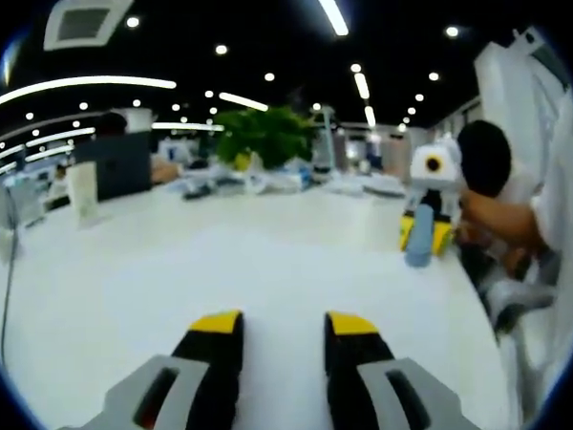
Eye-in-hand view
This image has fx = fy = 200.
**From the camera's point of view, how much farther is the green plant at x=264, y=136 than the point at x=265, y=277, in centimetres?**
33.9

**how far behind the blue hole punch at x=419, y=237, depth-wise, is the dark laptop at x=126, y=163, in centimetres?**
37.9

**Please estimate how far the point at x=449, y=308 lies from the blue hole punch at x=419, y=237. [centimetres]**
7.7

**Quick one: the point at x=261, y=180 nearer the lens than the point at x=218, y=101?**
Yes

